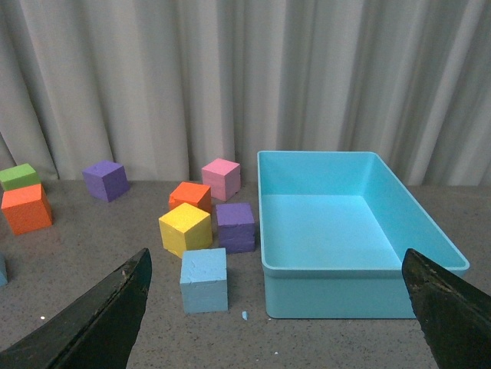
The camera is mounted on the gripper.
The distance between the camera and the turquoise bin comes out to 58.6 centimetres.
The true width of the turquoise bin is 27.8 centimetres.
